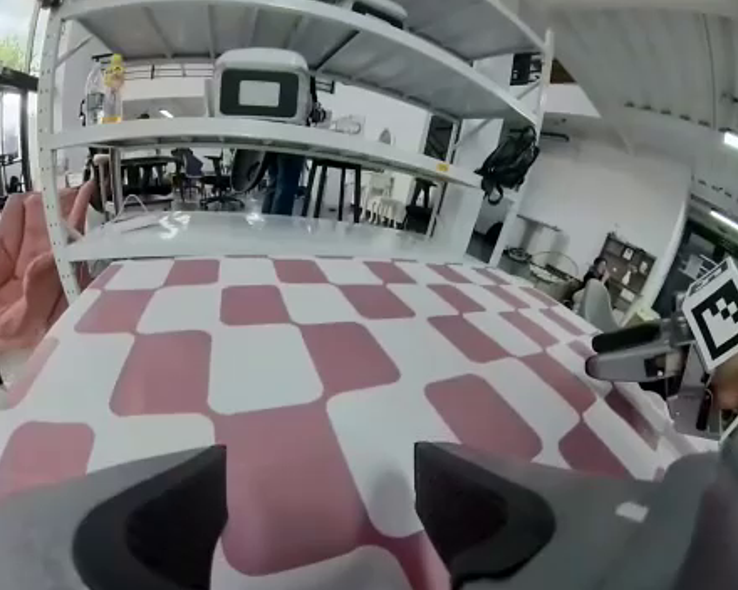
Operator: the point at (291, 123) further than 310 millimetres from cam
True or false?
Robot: True.
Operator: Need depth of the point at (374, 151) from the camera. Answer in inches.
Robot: About 33.4 inches.
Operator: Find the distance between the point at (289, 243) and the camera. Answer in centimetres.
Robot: About 89.2 centimetres.
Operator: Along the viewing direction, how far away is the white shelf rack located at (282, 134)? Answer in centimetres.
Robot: About 68.7 centimetres.
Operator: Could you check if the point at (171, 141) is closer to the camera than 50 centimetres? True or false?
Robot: False.
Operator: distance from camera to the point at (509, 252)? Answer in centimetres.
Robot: About 450.7 centimetres.
